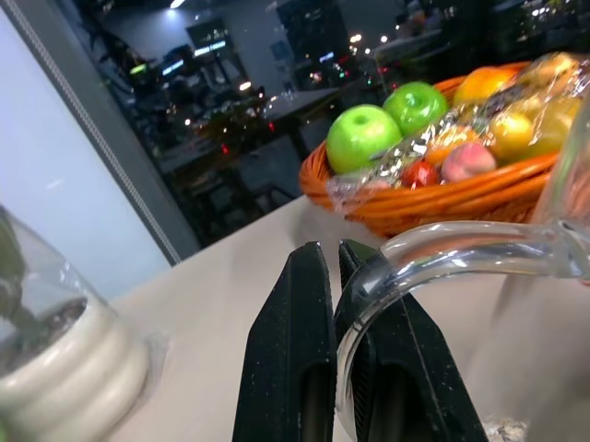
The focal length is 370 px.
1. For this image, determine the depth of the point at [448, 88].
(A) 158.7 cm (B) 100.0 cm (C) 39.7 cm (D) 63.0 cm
C
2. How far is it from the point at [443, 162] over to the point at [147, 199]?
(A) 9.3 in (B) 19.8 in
B
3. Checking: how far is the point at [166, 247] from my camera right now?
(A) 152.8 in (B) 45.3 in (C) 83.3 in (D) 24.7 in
D
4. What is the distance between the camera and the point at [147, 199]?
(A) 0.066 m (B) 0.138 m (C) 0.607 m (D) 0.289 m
C
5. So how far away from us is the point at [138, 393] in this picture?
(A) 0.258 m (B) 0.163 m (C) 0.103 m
A
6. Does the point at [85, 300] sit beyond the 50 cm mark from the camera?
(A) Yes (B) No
B
